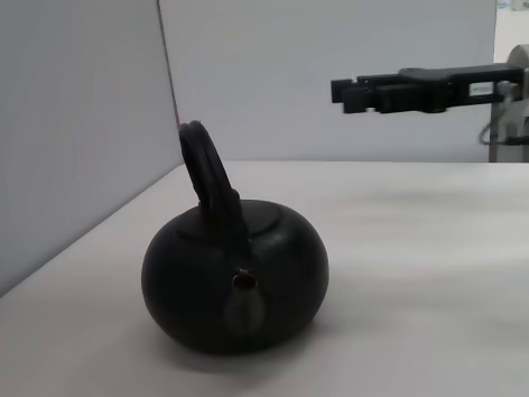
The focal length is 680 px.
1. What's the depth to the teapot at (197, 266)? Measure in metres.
about 0.443 metres
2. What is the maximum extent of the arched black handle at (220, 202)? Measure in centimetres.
about 9.0 centimetres
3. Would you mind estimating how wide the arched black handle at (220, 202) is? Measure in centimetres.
about 2.3 centimetres
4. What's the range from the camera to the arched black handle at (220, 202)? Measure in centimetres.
about 44.1 centimetres
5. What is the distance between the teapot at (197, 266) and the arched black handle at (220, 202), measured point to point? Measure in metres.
about 0.044 metres
